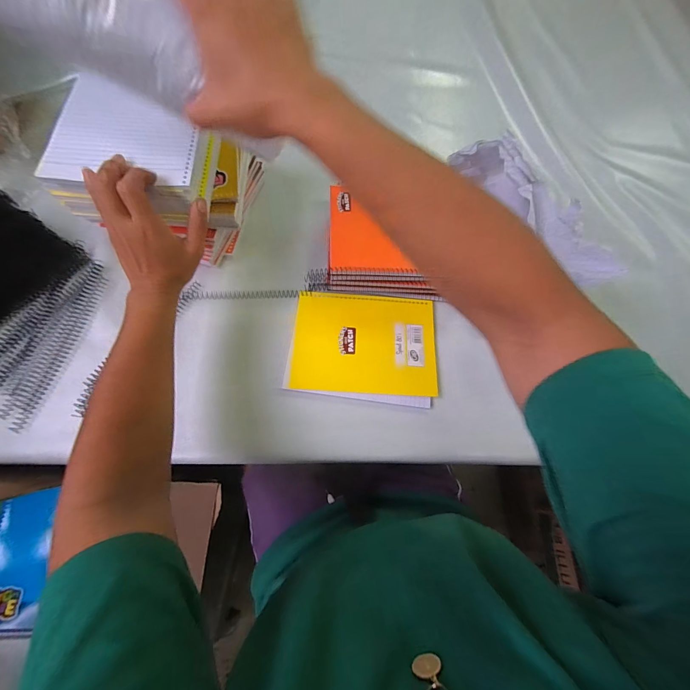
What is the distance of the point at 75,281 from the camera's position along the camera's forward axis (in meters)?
0.456

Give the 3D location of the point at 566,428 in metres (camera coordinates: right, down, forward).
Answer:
(0.134, 0.051, 0.194)

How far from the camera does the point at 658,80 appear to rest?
2.216ft

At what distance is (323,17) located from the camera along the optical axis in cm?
75.1

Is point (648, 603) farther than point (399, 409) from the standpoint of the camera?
No

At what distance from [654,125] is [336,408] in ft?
2.927

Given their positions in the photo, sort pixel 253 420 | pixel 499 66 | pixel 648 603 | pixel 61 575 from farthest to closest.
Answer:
pixel 499 66 → pixel 253 420 → pixel 61 575 → pixel 648 603

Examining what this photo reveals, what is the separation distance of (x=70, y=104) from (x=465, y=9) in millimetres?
890

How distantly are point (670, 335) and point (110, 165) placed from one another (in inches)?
31.40

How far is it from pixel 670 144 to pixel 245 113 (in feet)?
2.922

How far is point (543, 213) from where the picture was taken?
45.1cm

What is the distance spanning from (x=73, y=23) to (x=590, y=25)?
106.7cm

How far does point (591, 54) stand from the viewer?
0.712m

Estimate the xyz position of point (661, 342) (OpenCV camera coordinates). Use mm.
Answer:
(529, -4, 534)

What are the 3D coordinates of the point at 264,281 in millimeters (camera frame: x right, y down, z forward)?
(-121, -94, 477)

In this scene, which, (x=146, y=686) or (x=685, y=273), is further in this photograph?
(x=685, y=273)

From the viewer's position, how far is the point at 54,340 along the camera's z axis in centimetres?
42.8

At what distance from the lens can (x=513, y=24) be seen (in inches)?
29.03

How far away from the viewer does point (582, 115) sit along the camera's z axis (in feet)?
2.098

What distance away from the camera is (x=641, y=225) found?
541mm

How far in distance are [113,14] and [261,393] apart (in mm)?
348

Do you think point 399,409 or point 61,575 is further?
point 399,409

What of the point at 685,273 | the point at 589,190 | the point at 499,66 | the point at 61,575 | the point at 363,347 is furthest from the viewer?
the point at 499,66
